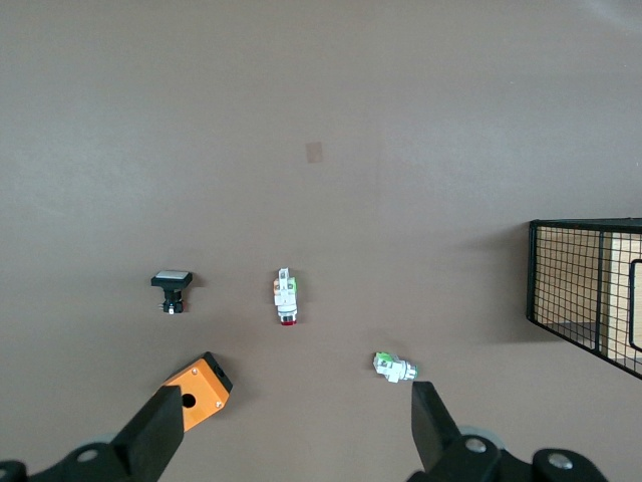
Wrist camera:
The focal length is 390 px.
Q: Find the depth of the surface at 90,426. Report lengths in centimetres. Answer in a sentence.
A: The photo places the surface at 90,426 at a depth of 61.3 cm.
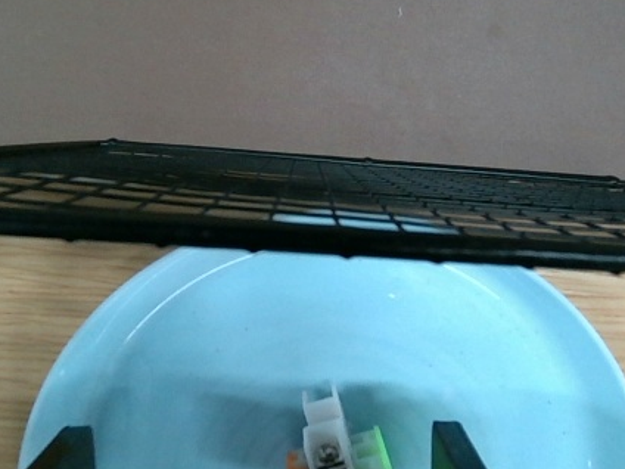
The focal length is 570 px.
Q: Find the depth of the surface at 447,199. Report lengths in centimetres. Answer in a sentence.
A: The photo places the surface at 447,199 at a depth of 19.4 cm.
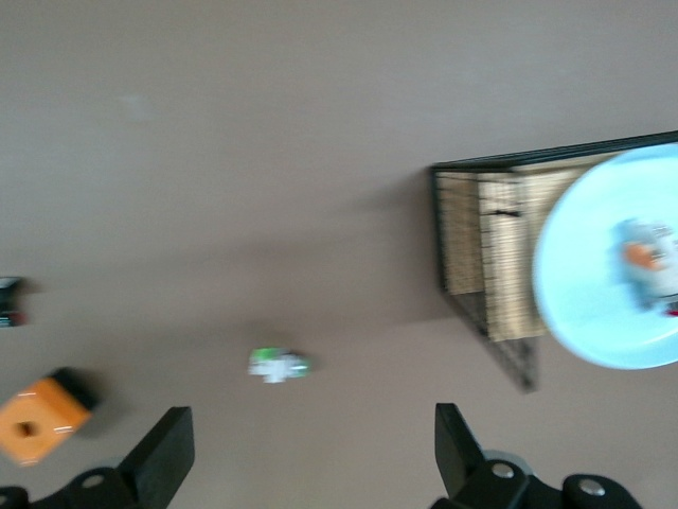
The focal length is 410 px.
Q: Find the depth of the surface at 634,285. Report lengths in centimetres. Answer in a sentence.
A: The photo places the surface at 634,285 at a depth of 34.2 cm.
